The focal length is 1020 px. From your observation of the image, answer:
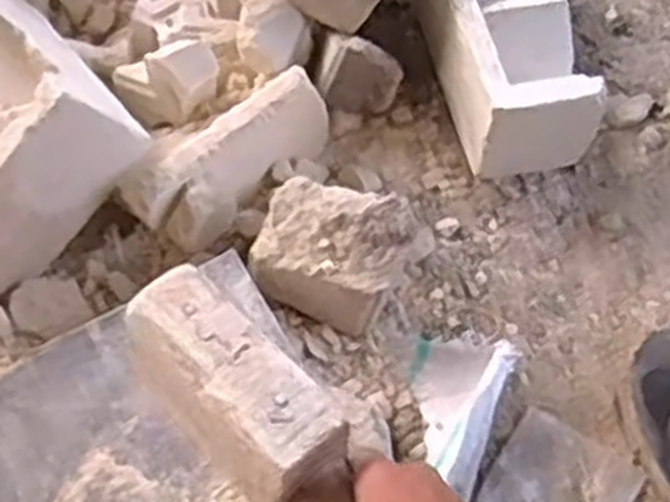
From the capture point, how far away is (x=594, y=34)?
0.934 metres

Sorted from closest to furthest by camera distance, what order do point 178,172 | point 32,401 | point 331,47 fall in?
point 32,401 < point 178,172 < point 331,47

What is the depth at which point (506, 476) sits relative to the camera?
734mm

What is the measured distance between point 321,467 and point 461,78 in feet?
1.358

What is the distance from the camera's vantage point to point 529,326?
0.799 metres

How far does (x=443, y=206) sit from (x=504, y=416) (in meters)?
0.196

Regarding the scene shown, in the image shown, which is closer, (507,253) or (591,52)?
(507,253)

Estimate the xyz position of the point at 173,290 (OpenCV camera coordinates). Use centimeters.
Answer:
(-9.0, 2.2, 58.2)

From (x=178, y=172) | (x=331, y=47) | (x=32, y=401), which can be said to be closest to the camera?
(x=32, y=401)

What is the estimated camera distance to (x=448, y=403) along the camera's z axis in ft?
2.449

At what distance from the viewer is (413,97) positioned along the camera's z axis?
3.010ft

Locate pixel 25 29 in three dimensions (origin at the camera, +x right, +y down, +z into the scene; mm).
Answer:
(-229, -165, 777)

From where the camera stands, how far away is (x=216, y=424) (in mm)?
566

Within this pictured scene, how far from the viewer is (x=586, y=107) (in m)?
0.797

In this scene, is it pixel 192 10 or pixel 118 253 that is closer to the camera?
pixel 118 253

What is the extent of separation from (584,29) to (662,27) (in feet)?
0.244

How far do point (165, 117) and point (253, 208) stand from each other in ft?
0.357

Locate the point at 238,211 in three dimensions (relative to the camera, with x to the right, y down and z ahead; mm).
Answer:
(-77, -31, 827)

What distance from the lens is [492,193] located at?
0.861 meters

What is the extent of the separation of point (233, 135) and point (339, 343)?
18.1cm

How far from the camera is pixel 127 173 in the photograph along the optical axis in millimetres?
796

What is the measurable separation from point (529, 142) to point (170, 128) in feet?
0.990

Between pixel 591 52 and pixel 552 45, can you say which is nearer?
pixel 552 45
